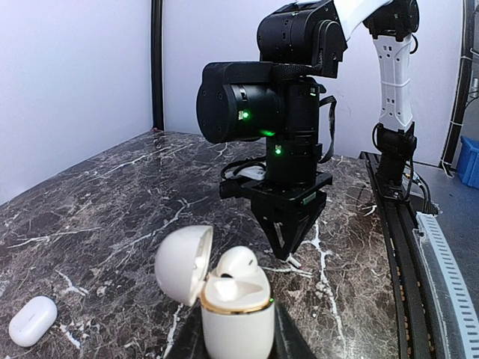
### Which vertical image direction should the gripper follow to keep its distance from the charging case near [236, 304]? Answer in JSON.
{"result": "down"}

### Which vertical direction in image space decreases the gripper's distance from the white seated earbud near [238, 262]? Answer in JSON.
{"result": "up"}

